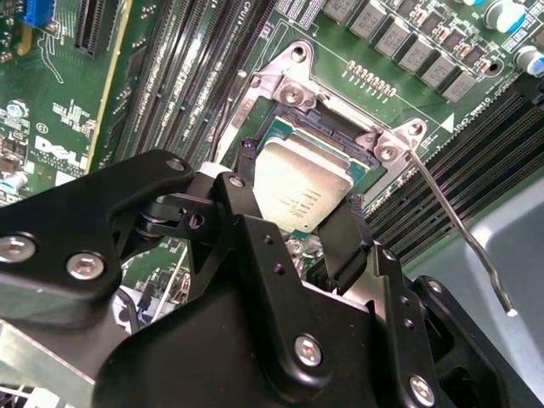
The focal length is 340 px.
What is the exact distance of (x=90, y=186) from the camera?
8.2 centimetres

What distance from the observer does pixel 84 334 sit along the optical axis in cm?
6.0

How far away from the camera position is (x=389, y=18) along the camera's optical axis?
0.11m

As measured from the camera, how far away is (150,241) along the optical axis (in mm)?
102

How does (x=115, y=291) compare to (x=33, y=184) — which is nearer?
(x=115, y=291)

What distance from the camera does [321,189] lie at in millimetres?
149

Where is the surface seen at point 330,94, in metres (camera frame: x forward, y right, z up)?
(0.127, 0.022, 0.040)

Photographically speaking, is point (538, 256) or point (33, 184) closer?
point (538, 256)

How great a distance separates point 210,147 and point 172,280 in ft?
0.34

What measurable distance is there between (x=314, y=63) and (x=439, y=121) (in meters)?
0.06

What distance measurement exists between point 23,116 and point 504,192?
0.712 ft

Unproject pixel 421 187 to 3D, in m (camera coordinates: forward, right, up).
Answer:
(0.153, 0.068, 0.006)

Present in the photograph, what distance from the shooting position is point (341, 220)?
150mm

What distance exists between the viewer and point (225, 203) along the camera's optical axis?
10.3 cm

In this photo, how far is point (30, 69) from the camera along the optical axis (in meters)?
0.13

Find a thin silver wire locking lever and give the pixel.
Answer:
[467,236]

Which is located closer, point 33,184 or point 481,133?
point 481,133

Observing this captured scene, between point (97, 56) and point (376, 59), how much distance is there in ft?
0.35
